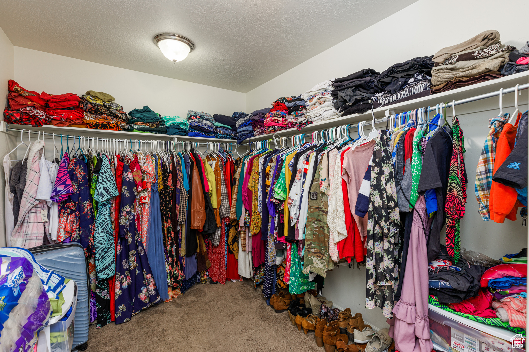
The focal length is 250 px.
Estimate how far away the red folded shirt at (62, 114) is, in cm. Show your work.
Endpoints: (46, 113), (83, 115)
Real span: about 32.9 cm
Apparent span = sqrt((83 - 46)^2 + (115 - 113)^2) = 37 px
Distance from the camera = focal length * real span / apparent span = 250 * 32.9 / 37 = 222.3 cm
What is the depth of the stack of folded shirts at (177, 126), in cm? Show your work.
Endpoints: (165, 125), (189, 125)
Real span: about 26.7 cm
Apparent span = 189 - 165 = 24 px
Distance from the camera = focal length * real span / apparent span = 250 * 26.7 / 24 = 278.1 cm
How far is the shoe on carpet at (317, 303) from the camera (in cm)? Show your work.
Endpoints: (305, 304), (332, 304)
Real span: about 23.4 cm
Apparent span = 332 - 305 = 27 px
Distance from the camera = focal length * real span / apparent span = 250 * 23.4 / 27 = 216.7 cm
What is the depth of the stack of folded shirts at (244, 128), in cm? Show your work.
Endpoints: (235, 112), (238, 144)
Real span: about 38.8 cm
Apparent span = sqrt((238 - 235)^2 + (144 - 112)^2) = 32 px
Distance from the camera = focal length * real span / apparent span = 250 * 38.8 / 32 = 303.1 cm
